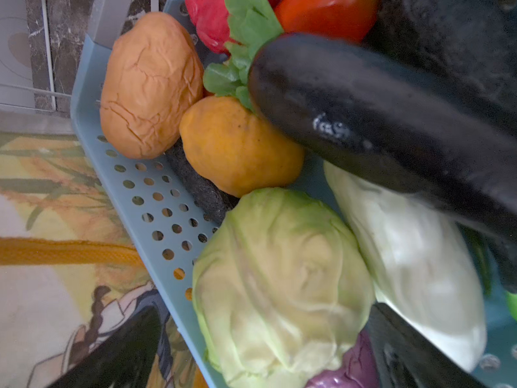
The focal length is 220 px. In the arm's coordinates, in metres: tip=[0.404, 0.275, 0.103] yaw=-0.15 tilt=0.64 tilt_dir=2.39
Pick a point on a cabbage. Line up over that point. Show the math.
Cabbage: pixel (278, 285)
Spot straight below the gripper: (263, 316)
Gap right in the image ≈ 0.008 m
Gap up in the image ≈ 0.017 m
Image right, in the arm's axes = (cos(yaw), sin(yaw)) = (cos(-0.15), sin(-0.15)) = (0.989, -0.149)
Image up, in the arm's axes = (-sin(yaw), cos(yaw)) = (0.149, 0.989)
Move = gap right × image right + gap up × image up = 0.008 × (0.989, -0.149) + 0.017 × (0.149, 0.989) = (0.010, 0.016) m
New position = tip + move = (0.404, 0.275) + (0.010, 0.016) = (0.414, 0.291) m
Distance to move = √(0.010² + 0.016²) = 0.019 m
Lined up before the move (within 0.02 m)? 0.019 < 0.02, so yes
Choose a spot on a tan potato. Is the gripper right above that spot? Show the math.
Tan potato: pixel (150, 84)
Spot straight below the gripper: (263, 316)
Gap right in the image ≈ -0.087 m
Gap up in the image ≈ 0.108 m
Image right, in the arm's axes = (cos(yaw), sin(yaw)) = (cos(-0.15), sin(-0.15)) = (0.989, -0.149)
Image up, in the arm's axes = (-sin(yaw), cos(yaw)) = (0.149, 0.989)
Move = gap right × image right + gap up × image up = -0.087 × (0.989, -0.149) + 0.108 × (0.149, 0.989) = (-0.070, 0.120) m
New position = tip + move = (0.404, 0.275) + (-0.070, 0.120) = (0.334, 0.395) m
Distance to move = √((-0.070)² + 0.120²) = 0.139 m
Lined up (within 0.02 m)? 0.139 ≥ 0.02, so no
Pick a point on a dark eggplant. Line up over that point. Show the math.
Dark eggplant: pixel (392, 134)
Spot straight below the gripper: (263, 316)
Gap right in the image ≈ 0.044 m
Gap up in the image ≈ 0.070 m
Image right, in the arm's axes = (cos(yaw), sin(yaw)) = (cos(-0.15), sin(-0.15)) = (0.989, -0.149)
Image up, in the arm's axes = (-sin(yaw), cos(yaw)) = (0.149, 0.989)
Move = gap right × image right + gap up × image up = 0.044 × (0.989, -0.149) + 0.070 × (0.149, 0.989) = (0.054, 0.063) m
New position = tip + move = (0.404, 0.275) + (0.054, 0.063) = (0.458, 0.338) m
Distance to move = √(0.054² + 0.063²) = 0.083 m
Lined up before the move (within 0.02 m)? 0.083 ≥ 0.02, so no
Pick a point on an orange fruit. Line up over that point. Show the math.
Orange fruit: pixel (240, 148)
Spot straight below the gripper: (263, 316)
Gap right in the image ≈ -0.032 m
Gap up in the image ≈ 0.070 m
Image right, in the arm's axes = (cos(yaw), sin(yaw)) = (cos(-0.15), sin(-0.15)) = (0.989, -0.149)
Image up, in the arm's axes = (-sin(yaw), cos(yaw)) = (0.149, 0.989)
Move = gap right × image right + gap up × image up = -0.032 × (0.989, -0.149) + 0.070 × (0.149, 0.989) = (-0.021, 0.074) m
New position = tip + move = (0.404, 0.275) + (-0.021, 0.074) = (0.383, 0.349) m
Distance to move = √((-0.021)² + 0.074²) = 0.077 m
Lined up before the move (within 0.02 m)? 0.077 ≥ 0.02, so no
